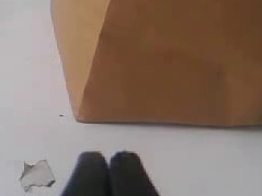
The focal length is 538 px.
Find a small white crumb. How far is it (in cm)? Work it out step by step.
Location: (37, 174)
Opposite edges: (20, 179), (52, 171)
Size in the image = √((52 - 20)² + (179 - 171)²) = 33 px
True size ≈ 2.0 cm
Depth = focal length · true size / size in the image = 538 · 2.0 / 33 = 32.6 cm
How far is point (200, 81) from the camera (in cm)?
36.7
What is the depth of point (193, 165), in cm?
36.4
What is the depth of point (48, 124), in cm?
37.2
